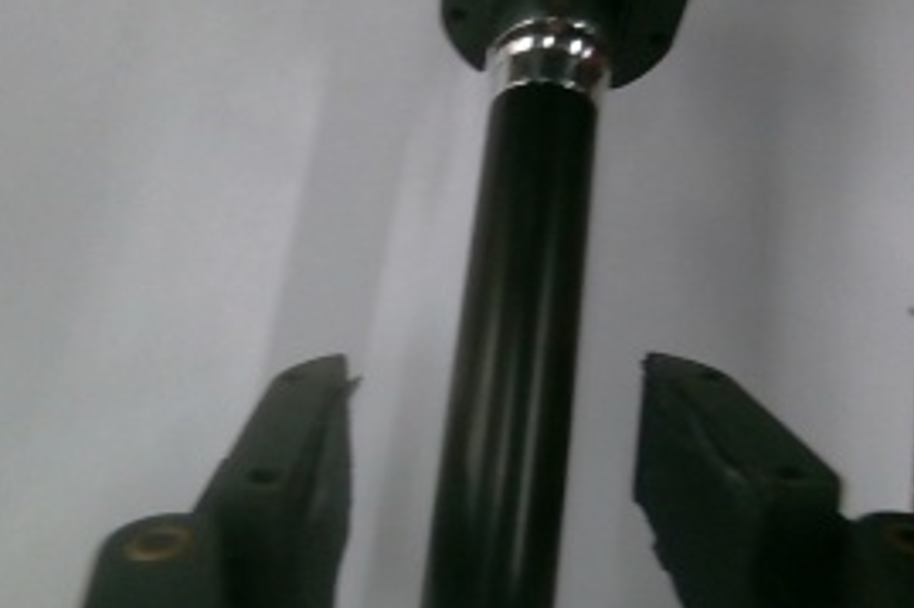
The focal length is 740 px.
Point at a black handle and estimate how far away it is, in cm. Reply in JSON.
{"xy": [507, 426], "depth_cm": 9.2}
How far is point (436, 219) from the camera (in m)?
0.163
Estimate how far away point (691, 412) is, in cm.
8.6
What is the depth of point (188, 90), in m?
0.165
